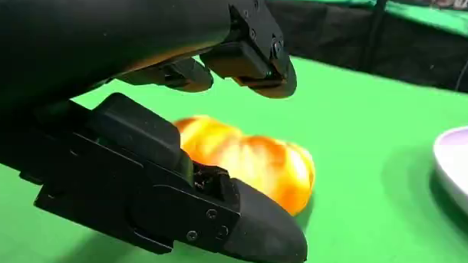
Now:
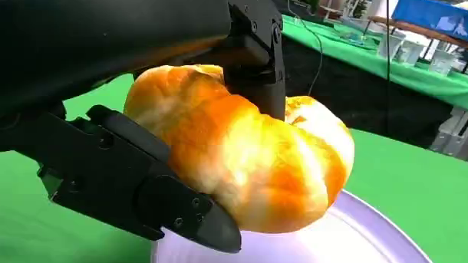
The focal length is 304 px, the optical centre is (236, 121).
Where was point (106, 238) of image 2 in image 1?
[379, 180]
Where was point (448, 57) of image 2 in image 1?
out of view
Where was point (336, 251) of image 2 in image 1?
out of view
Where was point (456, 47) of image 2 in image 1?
out of view
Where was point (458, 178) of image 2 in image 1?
out of view
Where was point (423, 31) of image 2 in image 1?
out of view
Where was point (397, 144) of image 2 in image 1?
out of view
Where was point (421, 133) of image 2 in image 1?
out of view
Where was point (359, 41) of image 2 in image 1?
out of view
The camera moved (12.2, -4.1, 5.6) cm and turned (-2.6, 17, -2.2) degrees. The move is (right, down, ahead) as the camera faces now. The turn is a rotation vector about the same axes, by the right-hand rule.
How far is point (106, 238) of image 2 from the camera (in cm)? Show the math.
Match in image 1: (379, 180)
Lens distortion: small
Without the rotation = (379, 180) rotated by (2.6, -17, 2.2) degrees = (277, 165)
Disparity in x = 277 - 106 = 171 px
Pixels from centre = 277 - 236 = 41 px
Depth = (focal length * move right - pixels from centre * move ahead) / disparity = (304 * 12.2 - 41 * 5.6) / 171 = (3708.8 - 229.6) / 171 = 3479.2 / 171 = 20.3 cm
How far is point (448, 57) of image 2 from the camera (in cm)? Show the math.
Match in image 1: out of view, so can't triangulate
Estimated depth ~ 82.6 cm
